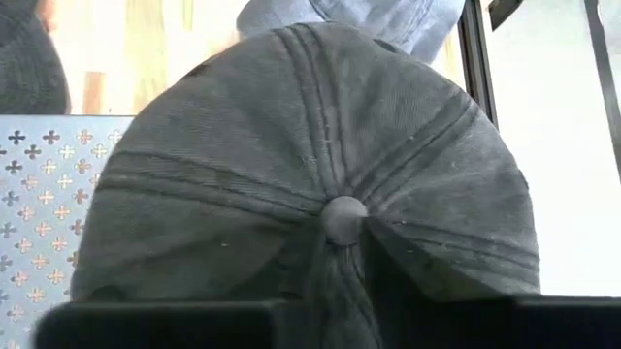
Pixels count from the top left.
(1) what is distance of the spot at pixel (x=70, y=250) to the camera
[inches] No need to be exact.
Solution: 6 inches
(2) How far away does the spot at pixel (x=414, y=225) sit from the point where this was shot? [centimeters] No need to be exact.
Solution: 10 centimeters
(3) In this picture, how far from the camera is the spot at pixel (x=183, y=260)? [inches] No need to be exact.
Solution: 3 inches
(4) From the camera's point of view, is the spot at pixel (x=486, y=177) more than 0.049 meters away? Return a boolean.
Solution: true
